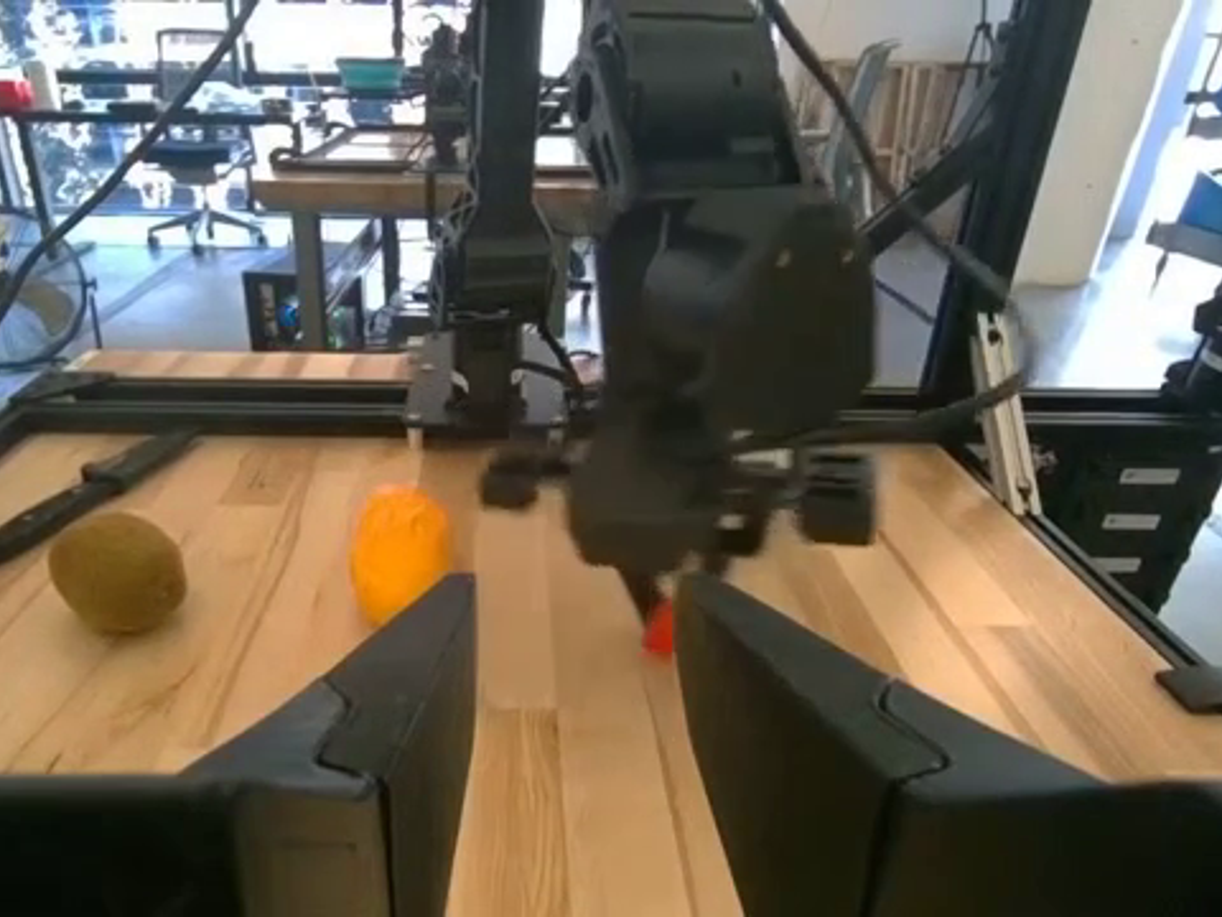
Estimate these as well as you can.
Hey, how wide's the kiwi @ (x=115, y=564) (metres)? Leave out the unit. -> 0.067
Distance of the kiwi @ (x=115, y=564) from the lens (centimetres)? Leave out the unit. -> 41.3
